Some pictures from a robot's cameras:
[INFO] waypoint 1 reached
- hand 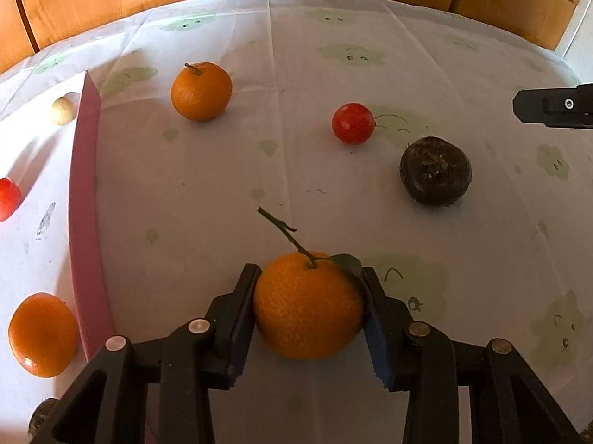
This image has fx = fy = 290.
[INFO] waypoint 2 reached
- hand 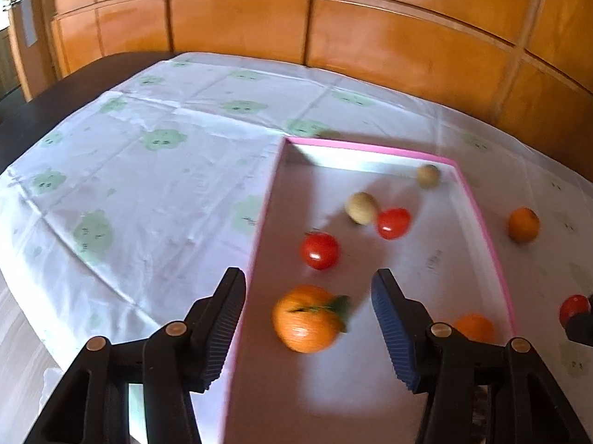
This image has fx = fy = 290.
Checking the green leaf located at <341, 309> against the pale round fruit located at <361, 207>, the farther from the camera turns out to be the pale round fruit.
